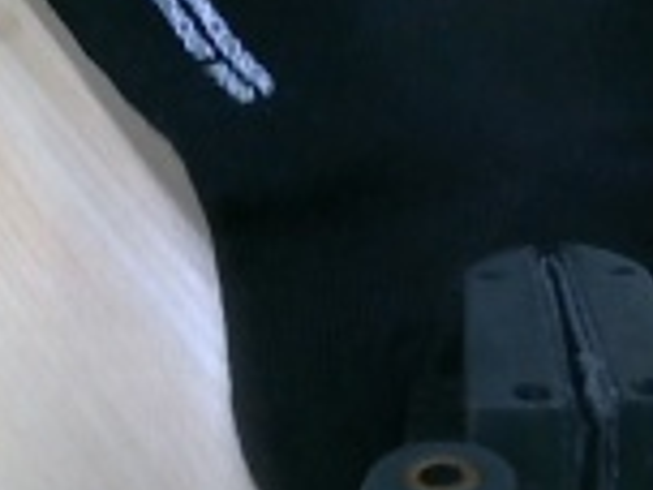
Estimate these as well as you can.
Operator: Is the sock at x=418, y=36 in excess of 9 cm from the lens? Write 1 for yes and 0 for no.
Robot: 1
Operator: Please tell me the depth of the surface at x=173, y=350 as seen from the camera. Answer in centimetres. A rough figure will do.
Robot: 13 cm
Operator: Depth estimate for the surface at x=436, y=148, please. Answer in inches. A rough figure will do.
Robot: 5 in
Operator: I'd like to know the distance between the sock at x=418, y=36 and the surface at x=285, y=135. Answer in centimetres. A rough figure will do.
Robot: 3 cm
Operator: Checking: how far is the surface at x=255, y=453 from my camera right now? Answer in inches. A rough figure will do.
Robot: 4 in
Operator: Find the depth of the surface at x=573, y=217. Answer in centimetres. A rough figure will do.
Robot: 12 cm
